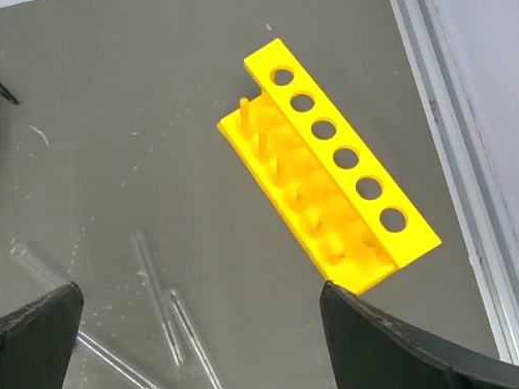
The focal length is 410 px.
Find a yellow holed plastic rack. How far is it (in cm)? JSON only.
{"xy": [342, 228], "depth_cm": 40.0}
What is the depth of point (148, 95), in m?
0.480
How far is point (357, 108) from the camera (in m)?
0.441
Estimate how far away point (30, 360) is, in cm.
10.7
